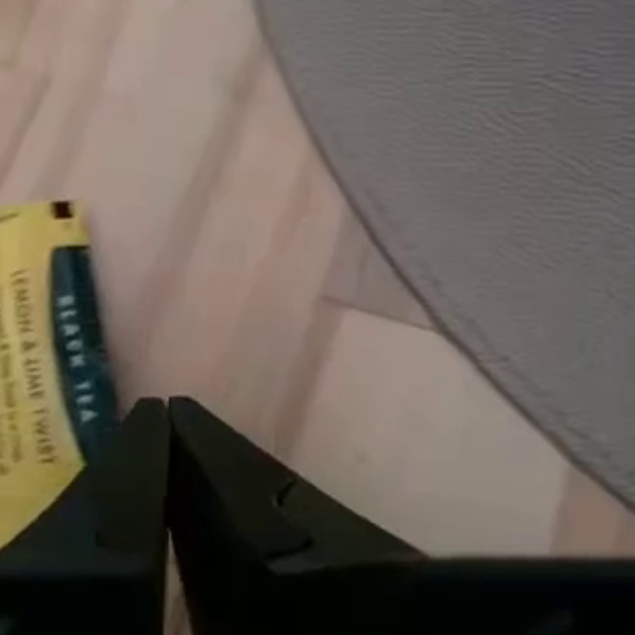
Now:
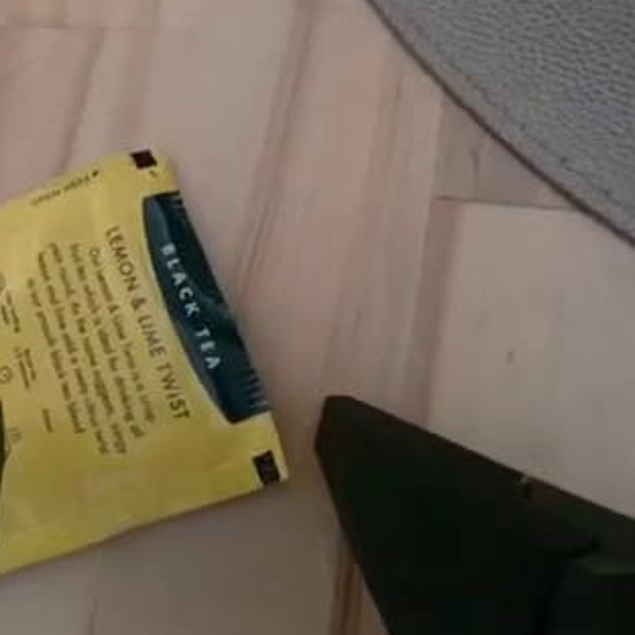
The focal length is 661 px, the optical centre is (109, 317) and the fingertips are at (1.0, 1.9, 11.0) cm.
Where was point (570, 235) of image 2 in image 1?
[434, 356]
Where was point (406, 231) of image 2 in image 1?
[288, 321]
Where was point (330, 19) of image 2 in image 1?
[259, 110]
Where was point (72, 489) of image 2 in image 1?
out of view
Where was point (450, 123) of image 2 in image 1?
[347, 230]
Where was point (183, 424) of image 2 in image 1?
[46, 469]
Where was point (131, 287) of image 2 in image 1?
[24, 330]
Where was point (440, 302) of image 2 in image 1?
[307, 394]
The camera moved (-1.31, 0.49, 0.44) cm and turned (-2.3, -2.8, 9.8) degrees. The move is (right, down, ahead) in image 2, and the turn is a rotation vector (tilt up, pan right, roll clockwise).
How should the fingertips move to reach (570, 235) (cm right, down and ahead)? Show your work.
Match in image 1: (434, 356)
Lens distortion: small
Corrected for the turn = (434, 356) rotated by (2.3, 2.8, -9.8) degrees = (475, 270)
Shift in x = 475 - 570 = -95 px
Pixels from centre = 475 - 109 = 366 px
Depth = (focal length · move right - pixels from centre · move ahead) / shift = (661 · (-1.31) - 366 · 0.44) / (-95) = (-865.91 - 161.04) / (-95) = -1026.95 / (-95) = 10.8 cm
Right of the camera = (x - centre x) · depth / focal length = (570 - 109) · 10.8 / 661 = 7.5 cm
Down from the camera = (y - centre y) · depth / focal length = (235 - 317) · 10.8 / 661 = -1.3 cm
From the fingertips = (right, down, depth) - fingertips = (7.5, -1.3, 10.8) - (1.0, 1.9, 11.0) = (6.5, -3.2, -0.2) cm
If I closed now, would that point be between the fingertips? no
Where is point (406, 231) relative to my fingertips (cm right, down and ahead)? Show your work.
Match in image 1: (288, 321)
Lens distortion: small
Corrected for the turn = (288, 321) rotated by (2.3, 2.8, -9.8) degrees = (319, 261)
Shift in x = 319 - 406 = -87 px
Pixels from centre = 319 - 109 = 210 px
Depth = (focal length · move right - pixels from centre · move ahead) / shift = (661 · (-1.31) - 210 · 0.44) / (-87) = (-865.91 - 92.4) / (-87) = -958.31 / (-87) = 11.0 cm
Right of the camera = (x - centre x) · depth / focal length = (406 - 109) · 11.0 / 661 = 4.9 cm
Down from the camera = (y - centre y) · depth / focal length = (231 - 317) · 11.0 / 661 = -1.4 cm
From the fingertips = (right, down, depth) - fingertips = (4.9, -1.4, 11.0) - (1.0, 1.9, 11.0) = (3.9, -3.3, 0.0) cm
If I closed now, would that point be between the fingertips? no
